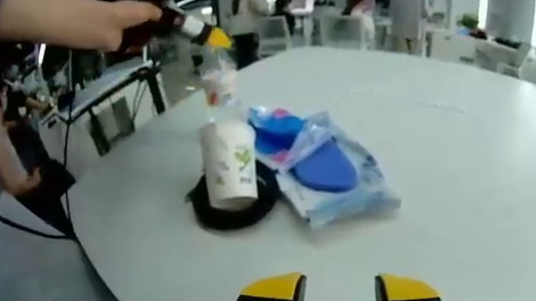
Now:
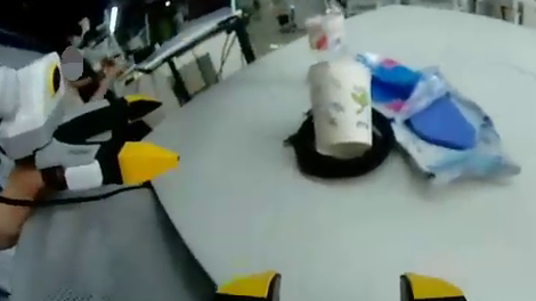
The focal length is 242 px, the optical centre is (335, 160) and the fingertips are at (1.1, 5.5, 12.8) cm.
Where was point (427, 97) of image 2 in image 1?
[310, 145]
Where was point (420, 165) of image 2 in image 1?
[300, 212]
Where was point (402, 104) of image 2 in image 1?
[286, 154]
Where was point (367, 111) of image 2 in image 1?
[250, 166]
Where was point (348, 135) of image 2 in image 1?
[234, 190]
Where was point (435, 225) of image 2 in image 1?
[319, 263]
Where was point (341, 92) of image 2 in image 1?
[226, 152]
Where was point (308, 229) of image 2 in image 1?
[209, 277]
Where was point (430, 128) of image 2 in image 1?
[313, 174]
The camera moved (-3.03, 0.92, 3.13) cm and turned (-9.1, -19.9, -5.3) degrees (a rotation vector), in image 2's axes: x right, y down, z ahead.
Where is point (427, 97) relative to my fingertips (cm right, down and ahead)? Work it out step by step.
In image 1: (310, 145)
Lens distortion: too large to triangulate
Estimated depth ≈ 25.9 cm
Right of the camera ≈ 10.8 cm
Down from the camera ≈ -7.3 cm
From the fingertips = (right, down, depth) − fingertips = (10.8, -7.3, 25.9) − (1.1, 5.5, 12.8) = (9.7, -12.8, 13.1) cm
Between the fingers? no
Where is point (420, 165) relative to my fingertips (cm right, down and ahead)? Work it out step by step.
In image 1: (300, 212)
Lens distortion: too large to triangulate
Estimated depth ≈ 20.3 cm
Right of the camera ≈ 7.5 cm
Down from the camera ≈ 0.4 cm
From the fingertips = (right, down, depth) − fingertips = (7.5, 0.4, 20.3) − (1.1, 5.5, 12.8) = (6.4, -5.1, 7.5) cm
Between the fingers? no
